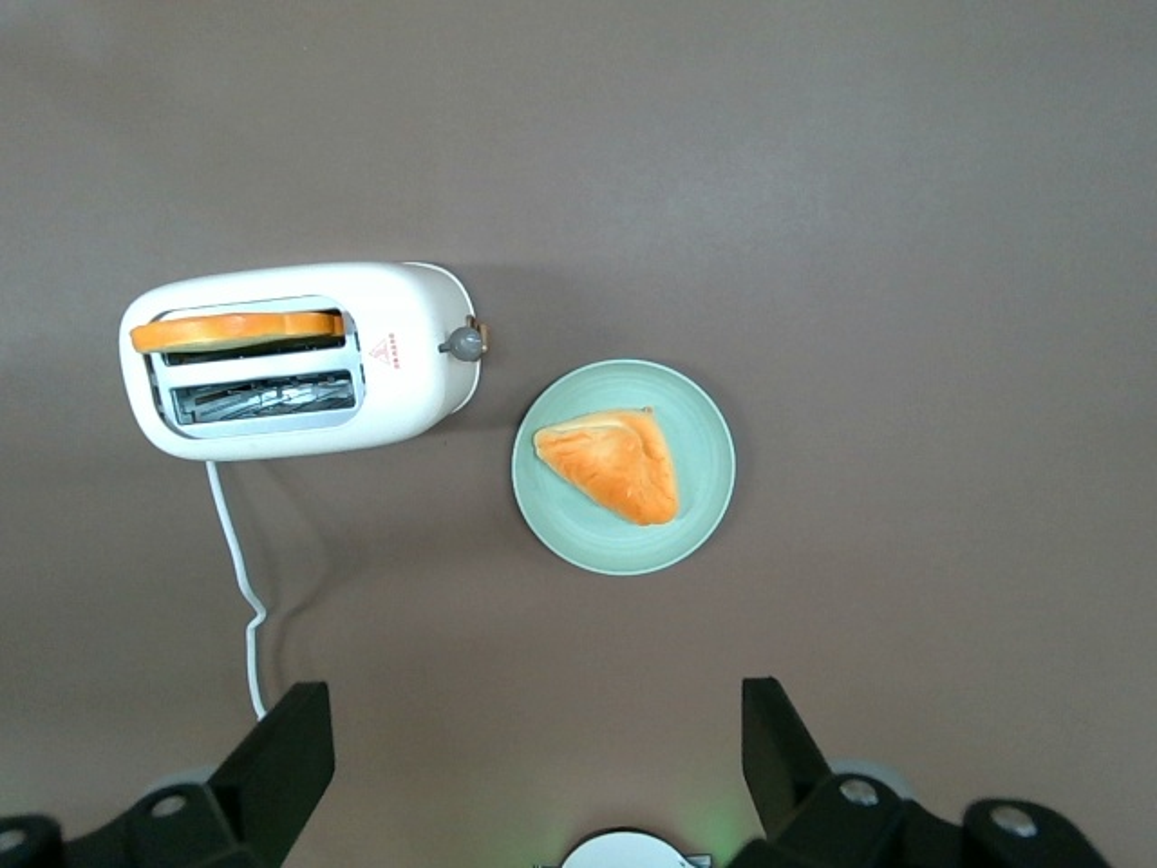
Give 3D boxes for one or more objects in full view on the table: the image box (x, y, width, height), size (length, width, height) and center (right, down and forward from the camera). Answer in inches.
green plate: [512, 360, 224, 215]; [7.7, 7.5, 0.8]; [1.6, 1.2, 25.1] in

